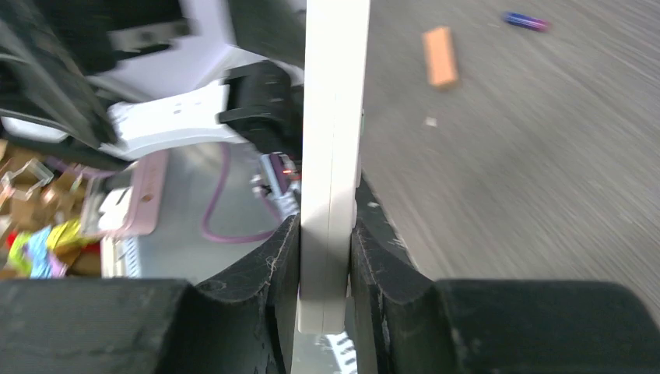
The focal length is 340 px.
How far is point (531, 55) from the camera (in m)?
0.344
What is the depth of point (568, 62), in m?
0.324
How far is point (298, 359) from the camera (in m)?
0.394
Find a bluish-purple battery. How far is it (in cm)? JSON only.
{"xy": [518, 19], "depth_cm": 35.2}
